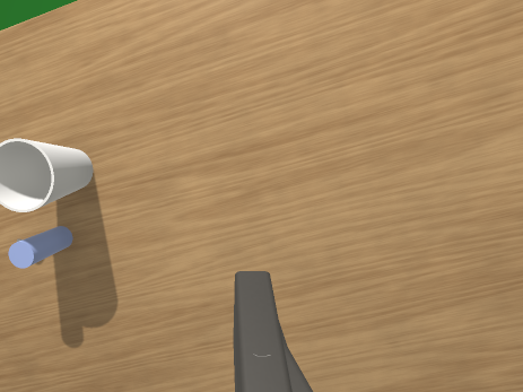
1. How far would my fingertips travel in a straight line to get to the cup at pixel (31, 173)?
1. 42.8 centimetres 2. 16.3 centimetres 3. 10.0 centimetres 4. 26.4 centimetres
1.
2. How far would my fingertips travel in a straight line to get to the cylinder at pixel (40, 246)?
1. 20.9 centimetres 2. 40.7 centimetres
2.
